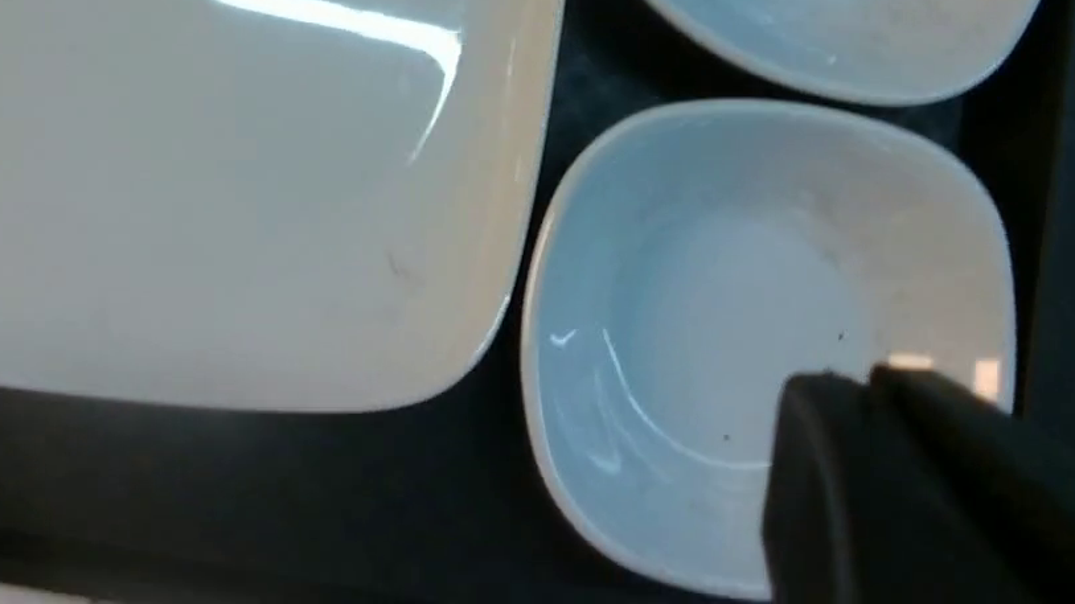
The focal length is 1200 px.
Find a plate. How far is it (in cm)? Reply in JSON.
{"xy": [72, 44], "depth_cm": 31.4}
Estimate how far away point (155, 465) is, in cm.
30.1
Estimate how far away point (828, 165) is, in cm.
32.1
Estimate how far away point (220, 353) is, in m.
0.305
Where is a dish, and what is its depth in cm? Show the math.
Position in the image: (771, 245)
Edges: (522, 337), (1014, 363)
Span in the image = √((1014 − 522)² + (363 − 337)²) = 493 px
Actual span ≈ 12.6 cm
Depth = focal length × actual span ÷ span in the image = 1200 × 12.6 ÷ 493 = 30.7 cm
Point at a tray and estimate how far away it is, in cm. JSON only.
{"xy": [83, 496], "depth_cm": 29.9}
